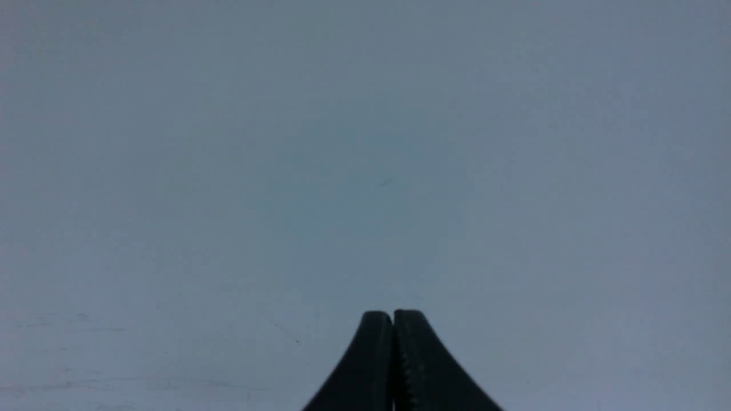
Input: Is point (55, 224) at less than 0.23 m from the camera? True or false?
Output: false
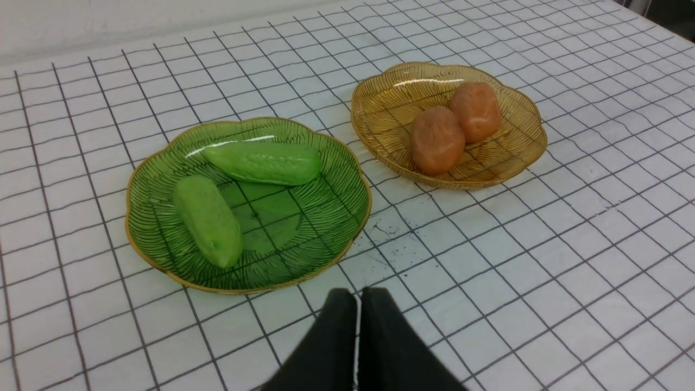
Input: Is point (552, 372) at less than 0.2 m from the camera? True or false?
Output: false
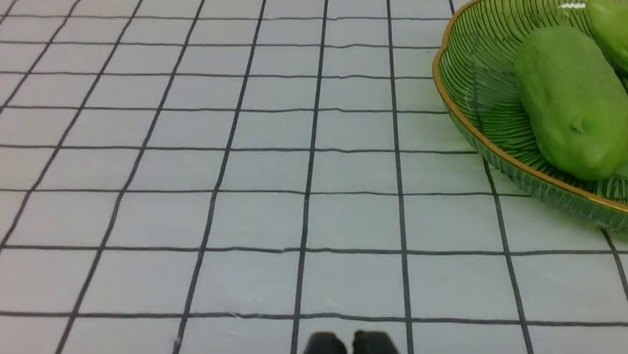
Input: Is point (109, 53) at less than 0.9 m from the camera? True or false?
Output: true
